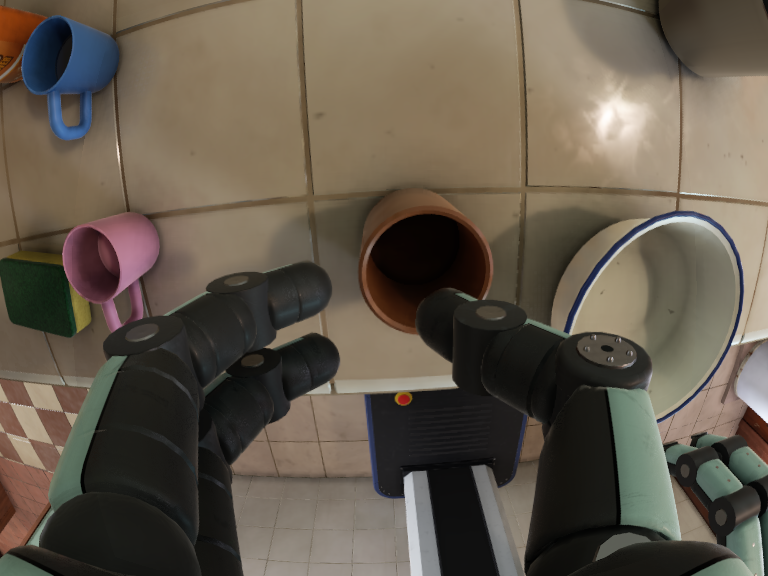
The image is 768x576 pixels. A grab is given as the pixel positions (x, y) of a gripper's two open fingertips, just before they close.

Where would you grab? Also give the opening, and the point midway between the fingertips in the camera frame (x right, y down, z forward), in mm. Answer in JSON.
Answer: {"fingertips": [[40, 105], [121, 46]], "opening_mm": 88, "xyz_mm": [-219, -151, 196]}

